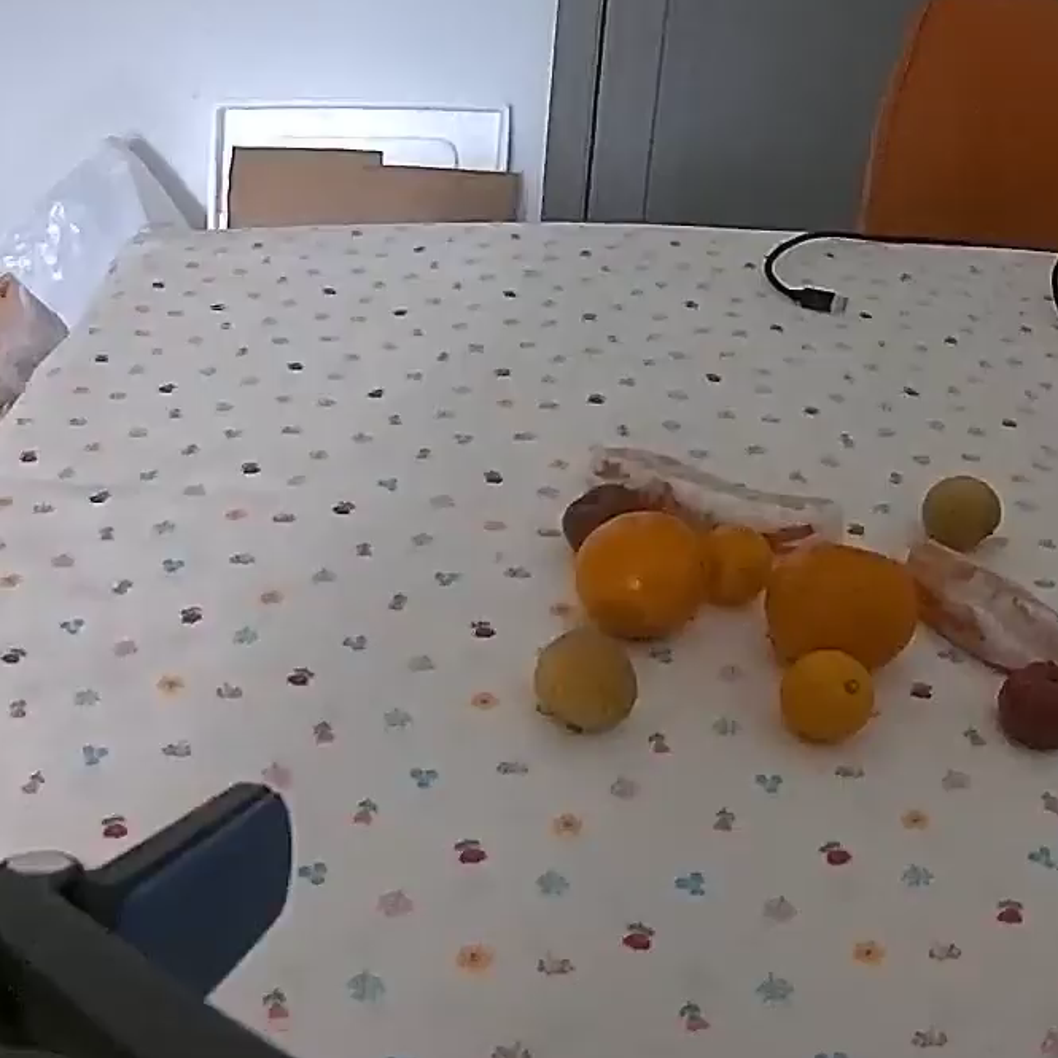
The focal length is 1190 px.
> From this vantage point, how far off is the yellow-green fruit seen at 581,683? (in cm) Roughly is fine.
Approx. 31 cm
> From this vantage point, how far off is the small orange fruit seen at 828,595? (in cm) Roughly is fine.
Approx. 33 cm
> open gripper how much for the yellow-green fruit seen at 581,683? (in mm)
Approx. 26 mm
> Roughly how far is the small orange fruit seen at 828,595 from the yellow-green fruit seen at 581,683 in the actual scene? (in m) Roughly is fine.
Approx. 0.07 m
